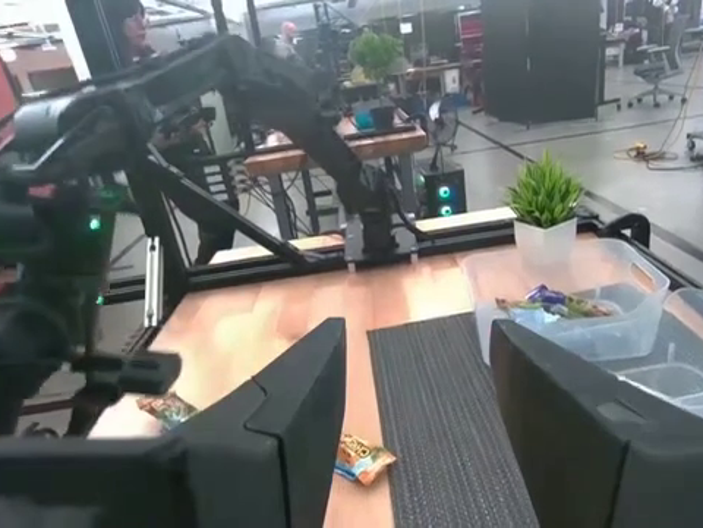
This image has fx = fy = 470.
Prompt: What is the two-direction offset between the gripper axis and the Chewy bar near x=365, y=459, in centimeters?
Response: 2.2 cm left and 24.6 cm down

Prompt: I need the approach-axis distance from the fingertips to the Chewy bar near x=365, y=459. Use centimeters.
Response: 22.3 cm

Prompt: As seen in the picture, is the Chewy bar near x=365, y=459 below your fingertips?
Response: yes

